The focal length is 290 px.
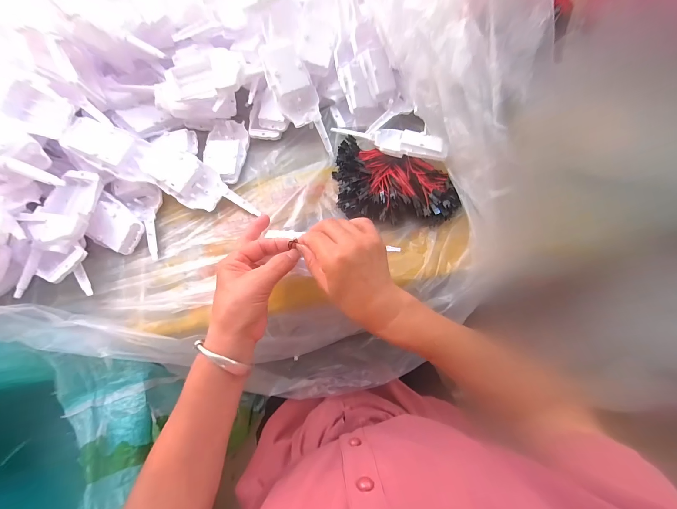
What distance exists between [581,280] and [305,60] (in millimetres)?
1217

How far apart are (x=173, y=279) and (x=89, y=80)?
0.982ft

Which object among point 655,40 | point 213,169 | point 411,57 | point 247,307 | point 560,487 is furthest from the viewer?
point 655,40

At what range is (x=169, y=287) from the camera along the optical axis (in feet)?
1.23

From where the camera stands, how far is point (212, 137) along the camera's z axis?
18.00 inches

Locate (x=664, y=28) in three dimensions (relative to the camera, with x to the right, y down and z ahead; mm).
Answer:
(640, -444, 566)

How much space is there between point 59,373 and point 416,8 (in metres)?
0.59

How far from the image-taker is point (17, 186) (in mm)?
354

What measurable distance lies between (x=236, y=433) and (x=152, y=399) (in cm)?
58.1

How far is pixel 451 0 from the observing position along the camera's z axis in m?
0.33

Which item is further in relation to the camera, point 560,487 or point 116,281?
point 116,281

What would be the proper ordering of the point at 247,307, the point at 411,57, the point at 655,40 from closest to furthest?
the point at 247,307 → the point at 411,57 → the point at 655,40

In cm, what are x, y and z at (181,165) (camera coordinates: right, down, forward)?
(-21.4, -12.1, 39.3)

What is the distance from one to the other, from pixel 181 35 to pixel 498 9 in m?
0.41

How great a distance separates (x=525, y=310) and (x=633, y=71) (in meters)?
1.05

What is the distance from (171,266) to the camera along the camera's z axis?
38.9cm

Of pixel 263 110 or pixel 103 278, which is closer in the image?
pixel 103 278

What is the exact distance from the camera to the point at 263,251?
1.001 feet

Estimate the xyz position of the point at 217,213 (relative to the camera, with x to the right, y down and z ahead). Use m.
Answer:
(-0.175, -0.059, 0.418)

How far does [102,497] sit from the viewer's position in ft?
0.94

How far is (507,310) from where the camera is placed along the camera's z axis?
149.8cm

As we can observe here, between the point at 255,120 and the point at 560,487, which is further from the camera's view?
the point at 255,120

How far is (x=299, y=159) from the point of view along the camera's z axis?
1.473 feet
